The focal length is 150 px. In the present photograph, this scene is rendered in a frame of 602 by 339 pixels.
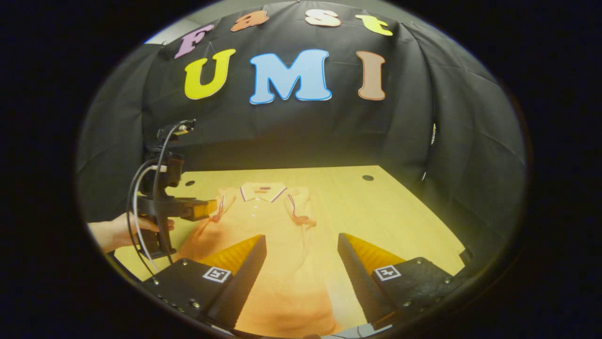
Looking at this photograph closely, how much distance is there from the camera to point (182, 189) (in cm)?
51.6

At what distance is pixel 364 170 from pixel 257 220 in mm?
572

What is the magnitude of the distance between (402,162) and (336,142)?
0.397m

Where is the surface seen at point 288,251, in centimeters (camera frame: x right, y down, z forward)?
(-3.2, 20.7, 30.9)

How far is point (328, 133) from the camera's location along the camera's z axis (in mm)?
654

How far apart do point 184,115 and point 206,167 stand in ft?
1.159

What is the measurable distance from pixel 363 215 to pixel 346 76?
2.085 ft

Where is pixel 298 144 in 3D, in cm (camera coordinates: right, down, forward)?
(-1.2, -15.1, 67.4)

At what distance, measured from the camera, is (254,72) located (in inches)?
19.01

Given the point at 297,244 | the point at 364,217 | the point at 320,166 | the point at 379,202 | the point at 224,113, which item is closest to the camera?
the point at 297,244

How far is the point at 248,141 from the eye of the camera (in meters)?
0.645

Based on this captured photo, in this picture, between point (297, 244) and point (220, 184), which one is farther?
point (220, 184)

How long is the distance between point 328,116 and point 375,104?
24.5 cm

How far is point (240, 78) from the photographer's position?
491 millimetres

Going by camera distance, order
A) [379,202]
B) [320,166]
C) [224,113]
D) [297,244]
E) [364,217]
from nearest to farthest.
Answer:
[297,244], [364,217], [379,202], [224,113], [320,166]

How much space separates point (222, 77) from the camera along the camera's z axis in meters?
0.470

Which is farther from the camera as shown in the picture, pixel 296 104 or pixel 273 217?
pixel 296 104

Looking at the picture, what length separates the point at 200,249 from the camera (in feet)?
0.889

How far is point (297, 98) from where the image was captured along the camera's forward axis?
1.825ft

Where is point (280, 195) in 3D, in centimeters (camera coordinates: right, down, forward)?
(-7.5, 8.4, 51.7)

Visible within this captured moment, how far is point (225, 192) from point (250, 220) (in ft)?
0.566

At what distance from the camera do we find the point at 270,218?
0.413 m

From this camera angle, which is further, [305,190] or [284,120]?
[284,120]
